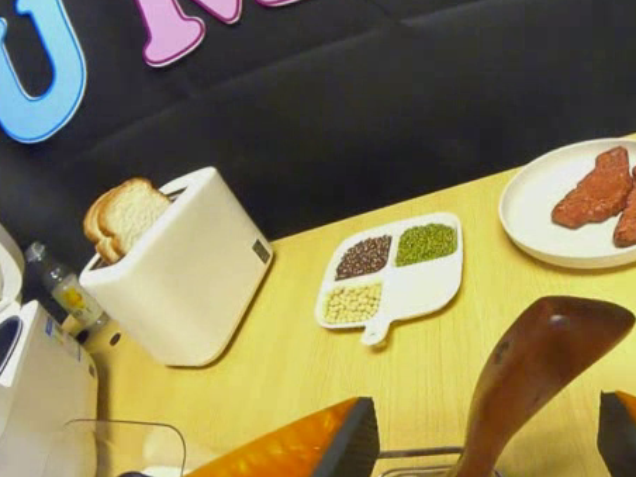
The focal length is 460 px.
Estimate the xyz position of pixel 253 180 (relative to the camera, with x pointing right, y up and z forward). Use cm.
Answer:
(-10.8, 10.2, 72.6)

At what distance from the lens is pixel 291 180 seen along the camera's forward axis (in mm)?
718

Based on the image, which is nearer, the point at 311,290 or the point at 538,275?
the point at 538,275

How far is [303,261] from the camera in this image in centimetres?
58.0

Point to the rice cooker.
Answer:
(16,393)

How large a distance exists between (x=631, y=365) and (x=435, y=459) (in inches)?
6.09

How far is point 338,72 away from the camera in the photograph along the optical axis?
60.6cm

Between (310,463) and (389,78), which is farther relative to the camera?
(389,78)

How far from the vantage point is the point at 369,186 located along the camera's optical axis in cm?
70.4

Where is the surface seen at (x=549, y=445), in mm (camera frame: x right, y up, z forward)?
(132, -154, 230)

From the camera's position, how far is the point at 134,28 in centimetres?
60.3

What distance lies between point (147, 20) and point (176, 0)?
0.061 metres

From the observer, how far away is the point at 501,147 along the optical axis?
0.633 metres

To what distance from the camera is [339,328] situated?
1.435 feet

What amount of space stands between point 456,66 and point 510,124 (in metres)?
0.133

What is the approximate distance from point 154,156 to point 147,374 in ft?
1.290

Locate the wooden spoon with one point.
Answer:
(508, 414)

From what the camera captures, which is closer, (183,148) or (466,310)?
(466,310)

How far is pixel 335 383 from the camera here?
380mm
